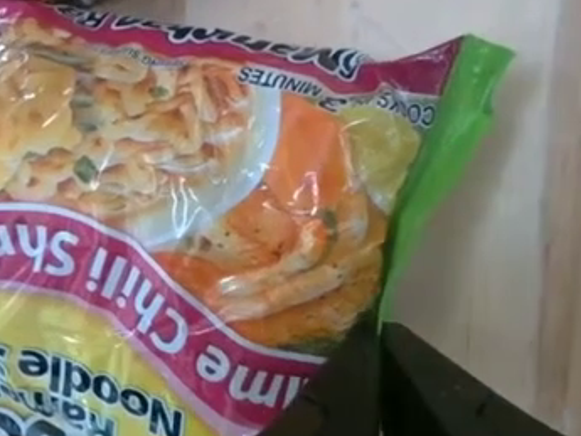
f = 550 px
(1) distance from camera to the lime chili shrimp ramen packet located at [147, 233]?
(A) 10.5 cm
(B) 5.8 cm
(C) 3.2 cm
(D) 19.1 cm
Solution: A
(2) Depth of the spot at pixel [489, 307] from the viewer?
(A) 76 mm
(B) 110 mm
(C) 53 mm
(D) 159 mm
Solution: B
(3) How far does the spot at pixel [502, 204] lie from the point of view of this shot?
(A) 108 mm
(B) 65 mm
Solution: A
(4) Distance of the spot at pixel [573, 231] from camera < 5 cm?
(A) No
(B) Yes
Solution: A
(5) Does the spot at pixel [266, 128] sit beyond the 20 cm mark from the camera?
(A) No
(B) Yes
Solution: A
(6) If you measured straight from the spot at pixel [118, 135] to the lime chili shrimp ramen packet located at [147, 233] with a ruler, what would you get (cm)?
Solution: 2.0 cm
